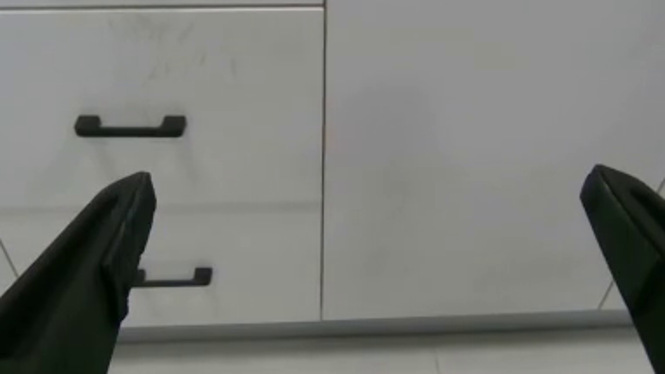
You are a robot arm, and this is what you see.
the spot at (535, 86) depth (millimetres)	581
Distance (the spot at (570, 60), the spot at (516, 44)) (millimetres)	60
the spot at (96, 146) distance to camera (millimetres)	587
the spot at (570, 60) camera depth (millimetres)	566
range to the spot at (16, 261) (millimetres)	668
the spot at (425, 131) depth value (millimetres)	603
